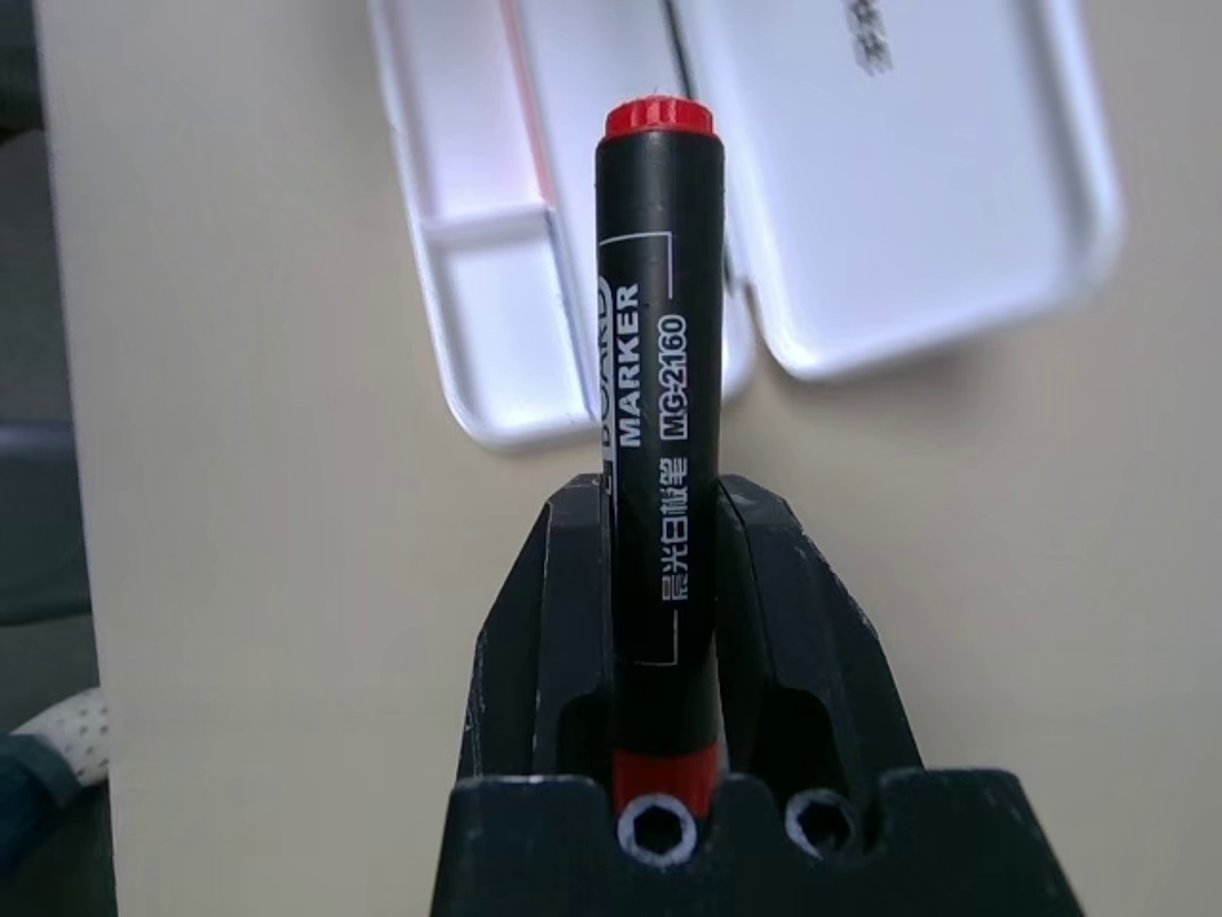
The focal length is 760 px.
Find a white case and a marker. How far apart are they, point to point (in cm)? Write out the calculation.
White case: at (923, 201), depth ≈ 17.6 cm
Marker: at (659, 163), depth ≈ 10.6 cm
Gap across the image ≈ 7.0 cm
Depth gap = 17.6 − 10.6 = 7.0 cm
Straight-line distance = √(gap across the image² + depth gap²) = √(7.0² + 7.0²) = 9.9 cm
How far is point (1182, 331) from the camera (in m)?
0.23
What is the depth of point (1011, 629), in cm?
22.4
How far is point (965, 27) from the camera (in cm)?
16.4
